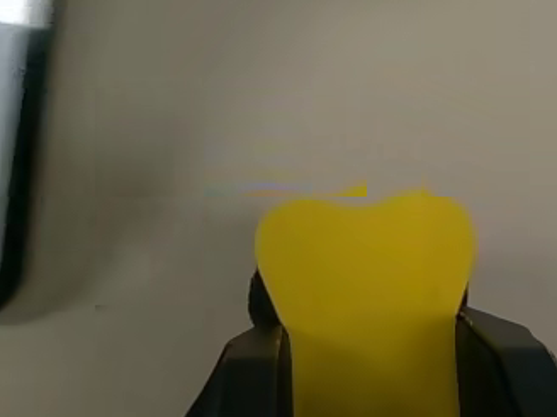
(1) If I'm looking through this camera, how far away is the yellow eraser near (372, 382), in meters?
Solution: 0.088m.
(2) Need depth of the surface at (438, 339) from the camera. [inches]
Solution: 3.6in.
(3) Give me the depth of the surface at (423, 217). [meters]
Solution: 0.097m.
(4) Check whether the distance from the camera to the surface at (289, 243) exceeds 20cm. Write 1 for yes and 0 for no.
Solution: 0
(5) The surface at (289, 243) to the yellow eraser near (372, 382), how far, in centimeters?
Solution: 2.3cm.
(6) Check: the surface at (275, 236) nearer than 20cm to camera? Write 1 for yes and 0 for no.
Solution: 1
